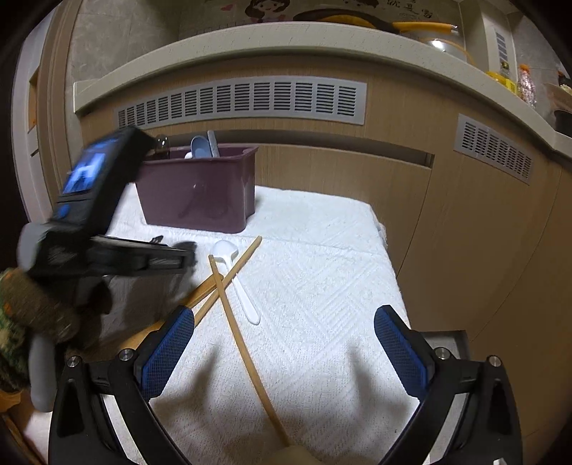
Query: From the camera's viewpoint, is the white plastic spoon located at (236, 279) closer in than the purple bin located at (200, 193)?
Result: yep
Query: Out of the point at (296, 177) and the point at (336, 222), which is closer in?
Result: point at (336, 222)
Query: Depth reading at the point at (295, 145) (millimeters)?
Result: 378
Query: Is the point at (450, 250) farther from the camera than the point at (338, 224), or is it the other way around?
Result: point at (450, 250)
Query: Between the point at (126, 396) and the point at (320, 315), which is at greater depth?
Result: point at (320, 315)
